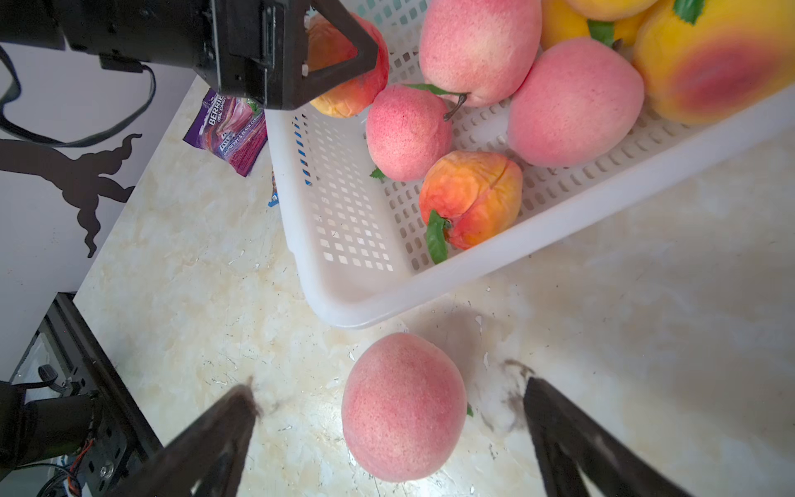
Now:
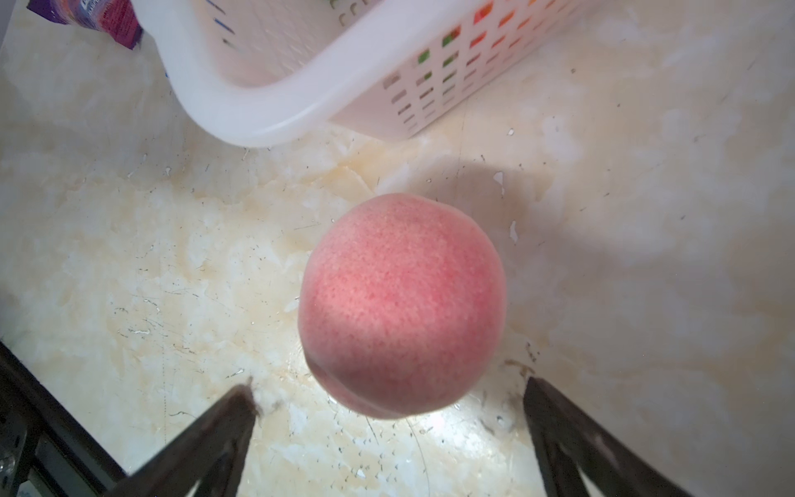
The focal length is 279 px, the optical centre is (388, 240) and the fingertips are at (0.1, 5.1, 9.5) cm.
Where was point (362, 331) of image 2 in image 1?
[377, 426]
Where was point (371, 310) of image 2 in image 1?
[382, 415]
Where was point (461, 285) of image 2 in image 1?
[430, 408]
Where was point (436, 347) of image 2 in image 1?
[413, 442]
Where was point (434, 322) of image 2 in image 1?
[414, 427]
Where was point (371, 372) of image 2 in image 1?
[380, 450]
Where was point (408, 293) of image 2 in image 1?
[402, 410]
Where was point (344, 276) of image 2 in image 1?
[371, 393]
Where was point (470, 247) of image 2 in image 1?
[440, 384]
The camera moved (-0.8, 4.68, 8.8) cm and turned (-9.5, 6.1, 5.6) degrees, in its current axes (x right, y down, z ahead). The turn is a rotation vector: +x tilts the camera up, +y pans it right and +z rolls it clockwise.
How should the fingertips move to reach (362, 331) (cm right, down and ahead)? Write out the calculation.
In image 1: (377, 426)
Lens distortion: small, but non-square pixels can throw off triangulation
Depth by eye ≈ 8.1 cm
Right of the camera ≈ -0.8 cm
Down from the camera ≈ 2.5 cm
Offset = (right, down, depth) − fingertips = (-0.8, 2.5, 8.1) − (0.1, 5.1, 9.5) = (-0.9, -2.6, -1.4) cm
Would closing now pinch that exact spot? no
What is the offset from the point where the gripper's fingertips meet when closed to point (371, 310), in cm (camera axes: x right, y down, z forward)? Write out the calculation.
In image 1: (382, 415)
Lens distortion: small, but non-square pixels can throw off triangulation
Depth by eye ≈ 8.1 cm
Right of the camera = (x − centre x) × depth ÷ focal length = (371 − 388) × 8.1 ÷ 279 = -0.5 cm
Down from the camera = (y − centre y) × depth ÷ focal length = (310 − 240) × 8.1 ÷ 279 = 2.0 cm
Offset = (right, down, depth) − fingertips = (-0.5, 2.0, 8.1) − (0.1, 5.1, 9.5) = (-0.6, -3.1, -1.4) cm
Would closing now pinch that exact spot? no
